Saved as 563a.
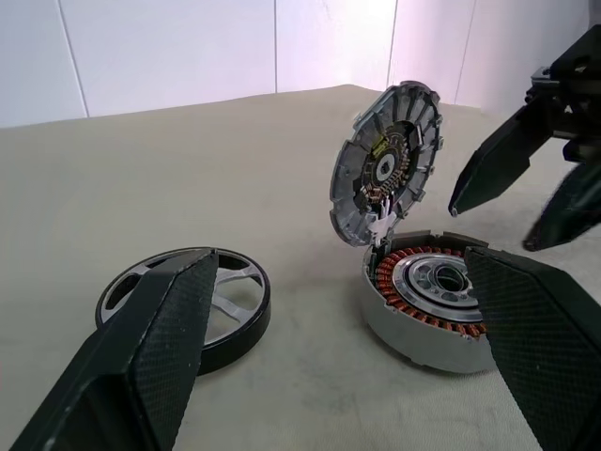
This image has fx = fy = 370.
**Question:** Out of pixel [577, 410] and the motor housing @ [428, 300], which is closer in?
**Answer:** Pixel [577, 410].

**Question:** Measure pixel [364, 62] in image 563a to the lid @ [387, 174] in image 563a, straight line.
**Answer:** Around 31.8 inches.

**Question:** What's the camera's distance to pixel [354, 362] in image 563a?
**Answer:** Around 7.4 inches.

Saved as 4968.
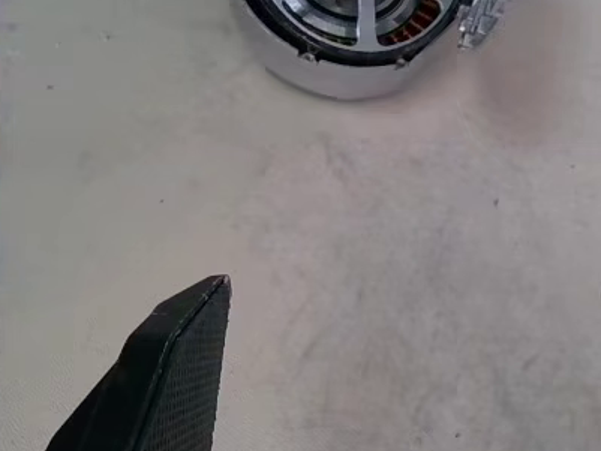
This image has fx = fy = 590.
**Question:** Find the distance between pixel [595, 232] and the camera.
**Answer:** Around 8.4 inches.

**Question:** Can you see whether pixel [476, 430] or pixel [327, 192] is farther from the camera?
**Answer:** Pixel [327, 192].

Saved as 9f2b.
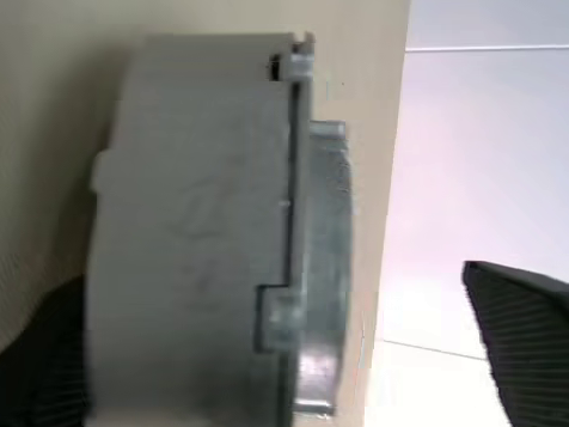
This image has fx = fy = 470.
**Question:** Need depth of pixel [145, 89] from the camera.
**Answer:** Around 2.9 inches.

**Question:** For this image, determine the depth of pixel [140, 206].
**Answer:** Around 2.6 inches.

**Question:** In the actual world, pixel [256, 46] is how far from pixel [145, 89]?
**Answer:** Around 0.8 inches.

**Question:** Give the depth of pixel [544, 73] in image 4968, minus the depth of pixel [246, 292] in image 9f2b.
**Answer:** 7.3 inches.

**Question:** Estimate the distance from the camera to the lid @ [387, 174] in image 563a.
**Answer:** Around 7.8 inches.

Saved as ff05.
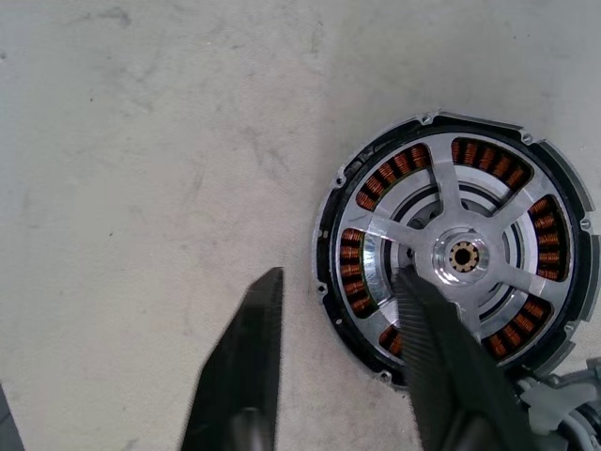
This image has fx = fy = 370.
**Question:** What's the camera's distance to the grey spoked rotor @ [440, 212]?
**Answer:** Around 4.5 inches.

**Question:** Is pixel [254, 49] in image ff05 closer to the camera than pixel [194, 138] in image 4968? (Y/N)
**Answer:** Y.

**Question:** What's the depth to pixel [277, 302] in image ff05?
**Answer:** Around 3.7 inches.

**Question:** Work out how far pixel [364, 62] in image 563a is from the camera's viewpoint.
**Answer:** Around 35.6 inches.

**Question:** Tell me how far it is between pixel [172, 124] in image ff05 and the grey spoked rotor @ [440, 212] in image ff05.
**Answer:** Around 4.2 inches.

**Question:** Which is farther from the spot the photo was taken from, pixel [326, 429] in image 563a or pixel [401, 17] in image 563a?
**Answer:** Pixel [401, 17] in image 563a.

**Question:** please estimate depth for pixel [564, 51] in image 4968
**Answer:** Around 10.0 inches.

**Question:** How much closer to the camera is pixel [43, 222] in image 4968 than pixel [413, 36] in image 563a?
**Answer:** 28.9 inches.

